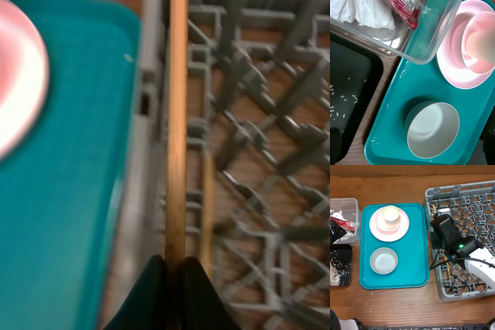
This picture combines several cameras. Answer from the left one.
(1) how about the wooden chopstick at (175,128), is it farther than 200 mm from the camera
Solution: no
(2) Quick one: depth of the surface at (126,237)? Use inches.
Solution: 5.7 in
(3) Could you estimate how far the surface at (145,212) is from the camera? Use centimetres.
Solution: 14.7 cm
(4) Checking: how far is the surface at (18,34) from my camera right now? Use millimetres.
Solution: 264 mm
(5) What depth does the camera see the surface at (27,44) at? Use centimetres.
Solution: 26.2 cm
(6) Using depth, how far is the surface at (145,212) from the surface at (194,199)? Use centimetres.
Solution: 10.0 cm
